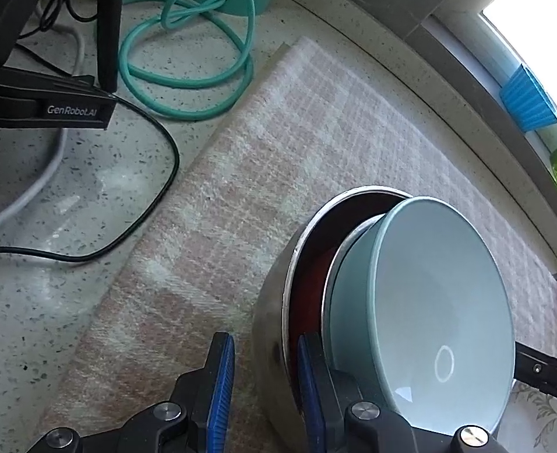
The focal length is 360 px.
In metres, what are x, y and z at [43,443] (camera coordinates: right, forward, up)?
(-0.052, 0.056, -0.048)

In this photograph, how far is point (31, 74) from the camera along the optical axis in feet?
0.428

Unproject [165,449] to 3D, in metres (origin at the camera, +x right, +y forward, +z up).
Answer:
(-0.025, 0.065, -0.049)

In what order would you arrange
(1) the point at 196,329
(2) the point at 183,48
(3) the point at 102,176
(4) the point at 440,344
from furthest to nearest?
(2) the point at 183,48
(3) the point at 102,176
(1) the point at 196,329
(4) the point at 440,344

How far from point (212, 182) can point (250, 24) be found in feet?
0.591

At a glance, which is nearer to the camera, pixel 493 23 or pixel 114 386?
pixel 114 386

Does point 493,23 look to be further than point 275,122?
Yes

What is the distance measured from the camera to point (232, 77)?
0.296 m

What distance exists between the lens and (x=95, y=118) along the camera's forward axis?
16.6 cm

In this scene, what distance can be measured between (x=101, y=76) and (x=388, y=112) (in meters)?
0.271

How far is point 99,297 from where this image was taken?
0.579 feet

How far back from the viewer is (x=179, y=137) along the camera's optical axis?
9.62 inches

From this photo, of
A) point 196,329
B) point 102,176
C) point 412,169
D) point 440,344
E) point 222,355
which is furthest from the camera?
point 412,169

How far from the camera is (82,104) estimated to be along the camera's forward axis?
152 mm

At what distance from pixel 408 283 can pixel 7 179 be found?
224 millimetres

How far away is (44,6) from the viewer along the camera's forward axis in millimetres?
222

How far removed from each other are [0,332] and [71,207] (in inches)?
3.33

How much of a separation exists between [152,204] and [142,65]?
0.427 ft

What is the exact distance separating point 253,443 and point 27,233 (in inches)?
6.70

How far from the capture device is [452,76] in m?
0.445

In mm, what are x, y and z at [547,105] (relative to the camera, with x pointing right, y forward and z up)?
(405, 404, 188)

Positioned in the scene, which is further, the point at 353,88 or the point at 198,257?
the point at 353,88

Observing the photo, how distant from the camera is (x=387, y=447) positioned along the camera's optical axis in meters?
0.061
